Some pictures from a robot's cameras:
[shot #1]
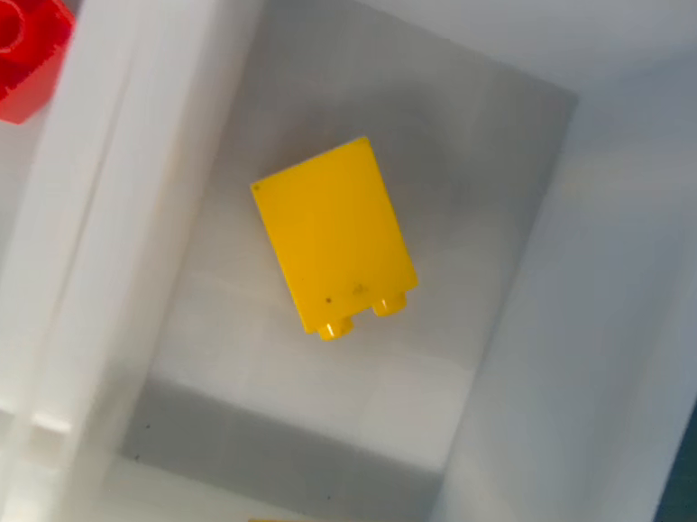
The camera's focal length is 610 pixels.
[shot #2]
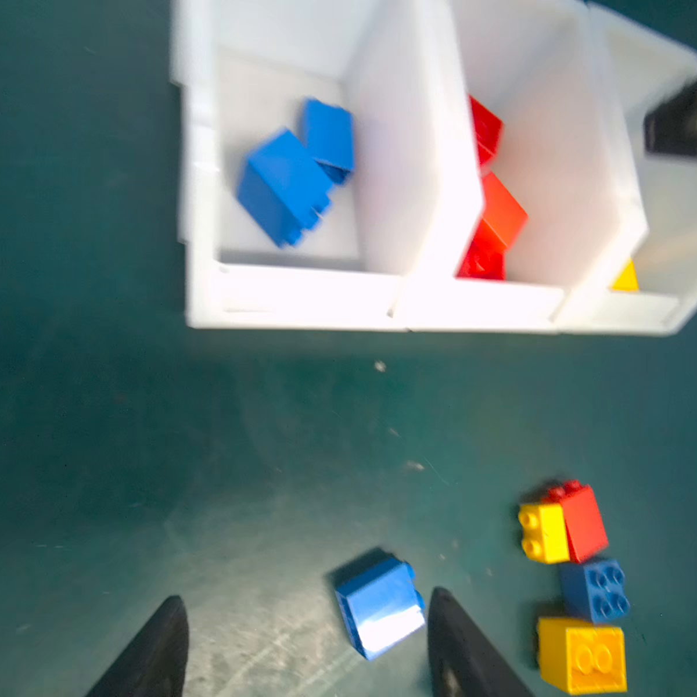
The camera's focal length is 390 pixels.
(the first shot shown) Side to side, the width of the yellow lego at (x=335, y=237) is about 3.2 cm.
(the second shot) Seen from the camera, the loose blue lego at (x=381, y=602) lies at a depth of 20.0 cm.
